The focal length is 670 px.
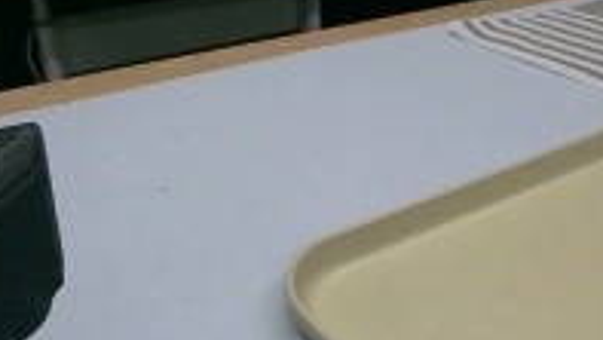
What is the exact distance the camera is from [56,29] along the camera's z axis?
170.8cm

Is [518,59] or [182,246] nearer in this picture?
[182,246]

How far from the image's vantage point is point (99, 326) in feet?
0.795

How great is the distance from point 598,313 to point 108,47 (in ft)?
5.587

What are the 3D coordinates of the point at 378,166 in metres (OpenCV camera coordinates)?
(0.040, -0.002, 0.346)

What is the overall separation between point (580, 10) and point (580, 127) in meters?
0.270

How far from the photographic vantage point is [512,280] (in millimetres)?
254

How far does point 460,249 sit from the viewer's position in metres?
0.273

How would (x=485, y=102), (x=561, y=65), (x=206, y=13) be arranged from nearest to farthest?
1. (x=485, y=102)
2. (x=561, y=65)
3. (x=206, y=13)

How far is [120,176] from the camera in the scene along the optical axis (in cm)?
34.4

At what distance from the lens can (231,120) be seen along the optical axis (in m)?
0.404

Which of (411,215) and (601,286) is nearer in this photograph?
(601,286)

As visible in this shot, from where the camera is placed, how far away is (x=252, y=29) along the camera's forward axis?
188.9 cm

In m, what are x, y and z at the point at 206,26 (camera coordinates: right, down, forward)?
(-0.258, -0.395, 1.842)

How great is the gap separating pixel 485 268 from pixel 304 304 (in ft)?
0.248

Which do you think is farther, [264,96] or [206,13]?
[206,13]

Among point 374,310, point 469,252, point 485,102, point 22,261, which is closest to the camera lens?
point 22,261

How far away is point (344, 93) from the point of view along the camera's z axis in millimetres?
441

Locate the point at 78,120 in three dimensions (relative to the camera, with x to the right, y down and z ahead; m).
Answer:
(-0.135, -0.030, 0.409)

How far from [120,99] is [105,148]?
0.074 metres

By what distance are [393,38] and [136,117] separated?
0.769ft

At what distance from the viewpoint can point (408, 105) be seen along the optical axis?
0.417 metres

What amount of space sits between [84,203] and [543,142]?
0.246 m
